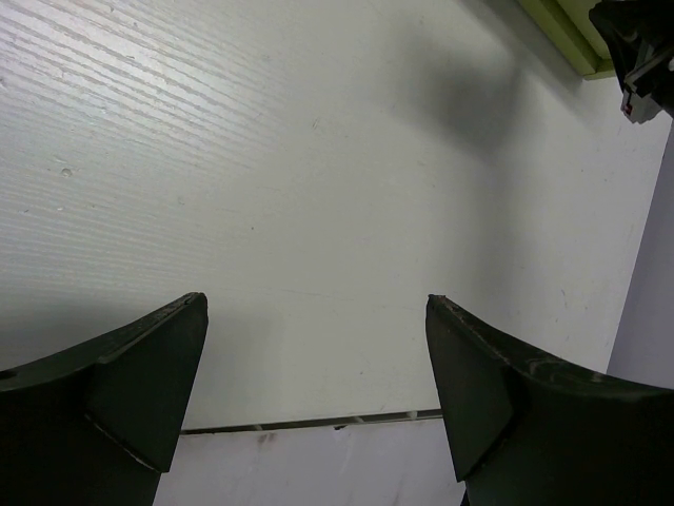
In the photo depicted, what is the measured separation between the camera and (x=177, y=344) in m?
0.123

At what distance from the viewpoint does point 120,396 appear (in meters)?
0.090

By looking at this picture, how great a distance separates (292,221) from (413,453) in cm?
25.7

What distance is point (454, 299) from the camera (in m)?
0.383

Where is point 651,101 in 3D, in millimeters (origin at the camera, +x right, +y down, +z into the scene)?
(211, -102, 268)

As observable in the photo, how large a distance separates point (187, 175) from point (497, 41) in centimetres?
29.8

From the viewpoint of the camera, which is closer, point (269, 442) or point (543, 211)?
point (269, 442)

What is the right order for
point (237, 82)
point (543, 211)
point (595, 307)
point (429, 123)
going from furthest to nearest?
point (595, 307), point (543, 211), point (429, 123), point (237, 82)

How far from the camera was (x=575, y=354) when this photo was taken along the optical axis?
0.575 metres

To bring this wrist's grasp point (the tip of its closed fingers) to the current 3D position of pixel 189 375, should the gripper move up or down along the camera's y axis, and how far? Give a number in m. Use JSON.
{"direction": "down", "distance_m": 0.021}

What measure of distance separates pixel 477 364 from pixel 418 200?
24.8 centimetres

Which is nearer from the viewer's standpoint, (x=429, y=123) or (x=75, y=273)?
(x=75, y=273)

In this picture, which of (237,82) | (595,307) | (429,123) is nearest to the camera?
(237,82)

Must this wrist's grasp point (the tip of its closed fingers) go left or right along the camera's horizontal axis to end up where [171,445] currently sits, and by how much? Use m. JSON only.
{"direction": "left", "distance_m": 0.040}

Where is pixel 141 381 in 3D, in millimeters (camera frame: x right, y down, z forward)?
(-46, 30, 100)

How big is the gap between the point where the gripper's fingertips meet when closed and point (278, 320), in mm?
129

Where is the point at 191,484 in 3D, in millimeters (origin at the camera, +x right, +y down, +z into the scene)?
(-85, 140, 252)

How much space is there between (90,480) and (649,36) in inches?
13.28

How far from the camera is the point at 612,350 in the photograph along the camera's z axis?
690mm

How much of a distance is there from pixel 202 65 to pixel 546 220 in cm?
39.9

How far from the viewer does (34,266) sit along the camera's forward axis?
188mm

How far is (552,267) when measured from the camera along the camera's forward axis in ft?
1.602

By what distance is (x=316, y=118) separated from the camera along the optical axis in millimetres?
263

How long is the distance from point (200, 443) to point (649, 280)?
2.385 ft

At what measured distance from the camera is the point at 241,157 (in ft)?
0.783

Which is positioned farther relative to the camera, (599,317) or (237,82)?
(599,317)

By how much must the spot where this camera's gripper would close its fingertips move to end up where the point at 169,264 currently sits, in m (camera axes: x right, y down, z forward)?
(-0.082, -0.013, 0.075)
